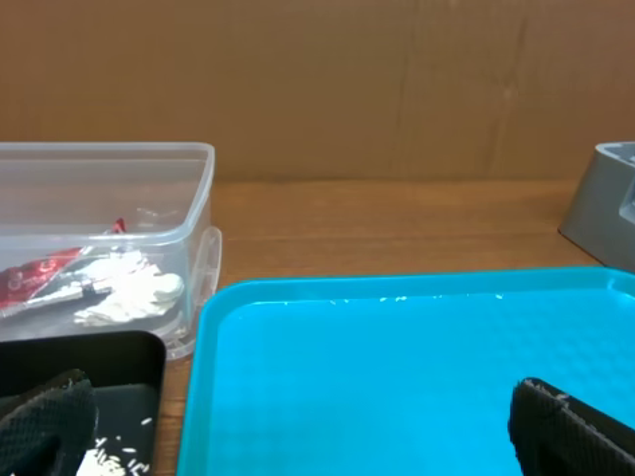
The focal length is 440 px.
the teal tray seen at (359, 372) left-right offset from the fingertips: right: 4.0 centimetres
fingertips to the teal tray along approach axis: 17.1 centimetres
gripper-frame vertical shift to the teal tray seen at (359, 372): down: 15.2 centimetres
